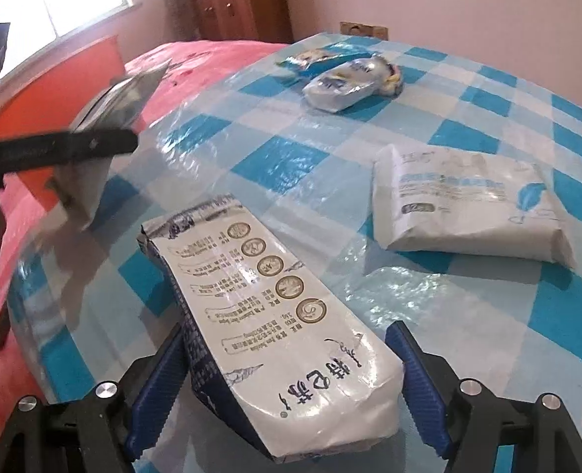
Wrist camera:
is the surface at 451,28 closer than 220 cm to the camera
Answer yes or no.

yes

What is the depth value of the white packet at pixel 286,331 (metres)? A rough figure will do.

about 0.10 m

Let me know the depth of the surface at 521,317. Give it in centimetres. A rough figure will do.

about 12 cm

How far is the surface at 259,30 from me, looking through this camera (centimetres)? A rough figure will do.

about 171 cm

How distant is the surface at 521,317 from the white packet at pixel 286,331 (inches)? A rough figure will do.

about 5 in

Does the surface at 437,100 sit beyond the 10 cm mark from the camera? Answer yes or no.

yes

